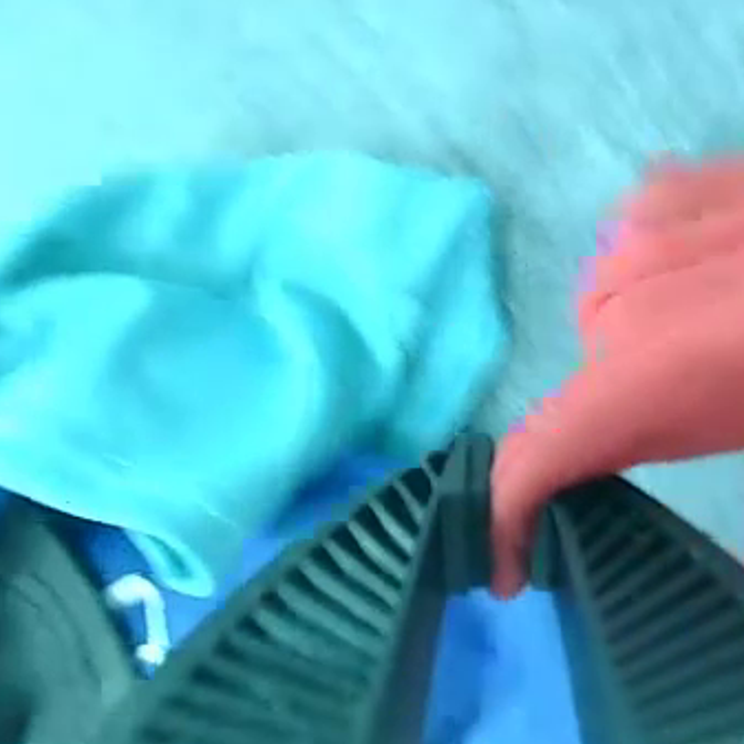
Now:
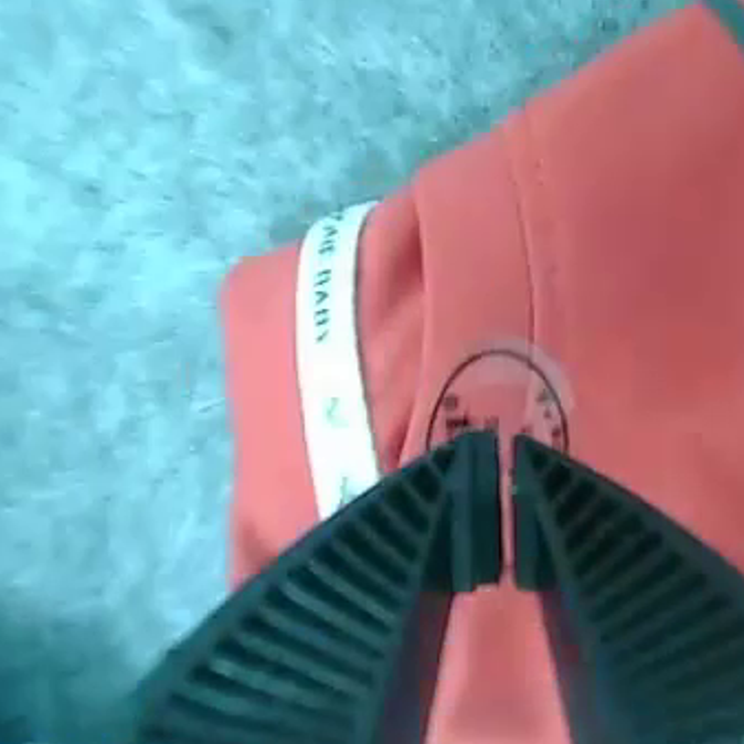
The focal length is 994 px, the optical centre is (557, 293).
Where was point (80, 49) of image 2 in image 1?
[664, 71]
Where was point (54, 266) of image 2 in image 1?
[608, 209]
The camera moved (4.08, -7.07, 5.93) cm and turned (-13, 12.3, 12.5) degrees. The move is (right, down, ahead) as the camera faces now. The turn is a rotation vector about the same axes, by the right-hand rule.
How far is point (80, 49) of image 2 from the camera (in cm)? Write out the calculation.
In image 1: (664, 71)
Lens distortion: small
Corrected for the turn = (664, 71) rotated by (13, -12.3, -12.5) degrees = (369, -180)
Disparity in x = 369 − 80 = 289 px
Pixels from centre = 369 − 557 = -188 px
Depth = (focal length × move right − pixels from centre × move ahead) / disparity = (994 × 4.08 − (-188) × 5.93) / 289 = (4055.52 − (-1114.84)) / 289 = 5170.36 / 289 = 17.9 cm
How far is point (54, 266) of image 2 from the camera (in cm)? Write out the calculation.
In image 1: (608, 209)
Lens distortion: small
Corrected for the turn = (608, 209) rotated by (13, -12.3, -12.5) degrees = (345, -14)
Disparity in x = 345 − 54 = 291 px
Pixels from centre = 345 − 557 = -212 px
Depth = (focal length × move right − pixels from centre × move ahead) / disparity = (994 × 4.08 − (-212) × 5.93) / 291 = (4055.52 − (-1257.16)) / 291 = 5312.68 / 291 = 18.3 cm
